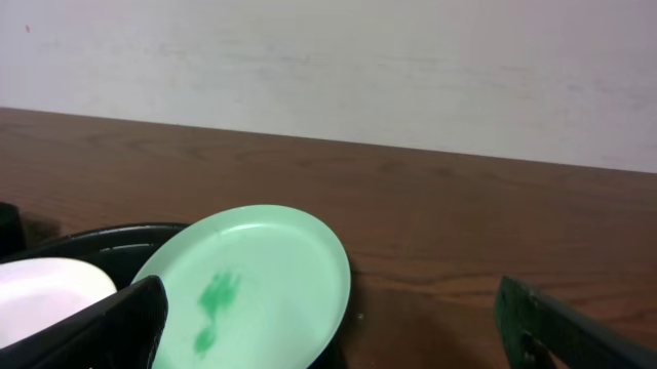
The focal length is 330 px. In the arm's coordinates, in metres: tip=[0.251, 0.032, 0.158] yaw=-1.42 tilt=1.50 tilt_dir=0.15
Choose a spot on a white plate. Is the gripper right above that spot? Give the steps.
White plate: pixel (51, 286)
Spot straight below the gripper: below the picture
Offset right in the picture ≈ -0.244 m
Offset up in the picture ≈ 0.143 m
Picture right, in the arm's axes = (cos(yaw), sin(yaw)) = (cos(-1.42), sin(-1.42)) = (0.150, -0.989)
Picture up, in the arm's axes = (-sin(yaw), cos(yaw)) = (0.989, 0.150)
Move = offset right * picture right + offset up * picture up = -0.244 * (0.150, -0.989) + 0.143 * (0.989, 0.150) = (0.105, 0.263) m
Goal = tip + move = (0.251, 0.032) + (0.105, 0.263) = (0.356, 0.295) m
Distance to move = sqrt(0.105^2 + 0.263^2) = 0.283 m
Lined up (within 0.02 m)? 0.283 >= 0.02, so no
